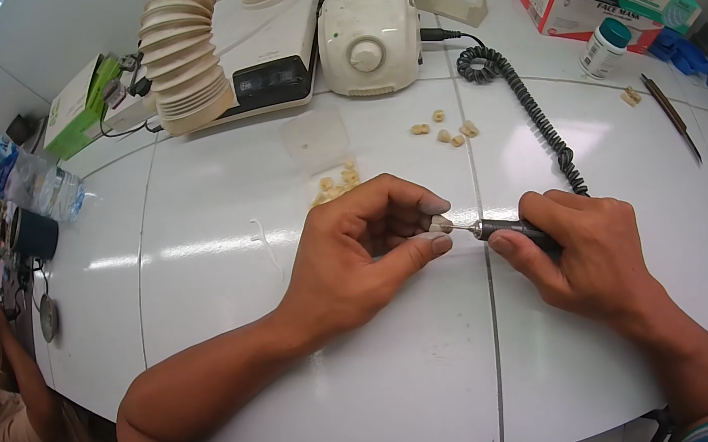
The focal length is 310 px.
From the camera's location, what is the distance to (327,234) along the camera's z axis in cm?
20.0

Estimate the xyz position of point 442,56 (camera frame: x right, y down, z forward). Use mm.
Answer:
(95, -195, 317)

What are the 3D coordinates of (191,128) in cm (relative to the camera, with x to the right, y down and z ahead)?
(-12.4, -7.1, 20.5)

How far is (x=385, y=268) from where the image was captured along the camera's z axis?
0.682 ft

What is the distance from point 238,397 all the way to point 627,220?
35.9 cm

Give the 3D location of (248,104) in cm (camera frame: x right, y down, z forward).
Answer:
(-11.2, -12.1, 29.7)

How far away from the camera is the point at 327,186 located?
0.961ft

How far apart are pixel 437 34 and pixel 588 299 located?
302 millimetres

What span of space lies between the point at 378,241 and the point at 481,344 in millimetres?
126

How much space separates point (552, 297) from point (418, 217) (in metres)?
0.12

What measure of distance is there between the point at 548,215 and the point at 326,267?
0.520ft

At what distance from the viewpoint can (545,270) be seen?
0.19 meters

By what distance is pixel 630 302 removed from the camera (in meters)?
0.15

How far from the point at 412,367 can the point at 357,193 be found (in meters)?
0.15

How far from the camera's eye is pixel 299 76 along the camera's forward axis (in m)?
0.28

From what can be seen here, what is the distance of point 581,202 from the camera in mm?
185

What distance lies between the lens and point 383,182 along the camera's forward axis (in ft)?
0.67

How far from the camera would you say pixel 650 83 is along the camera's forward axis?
25.0 centimetres
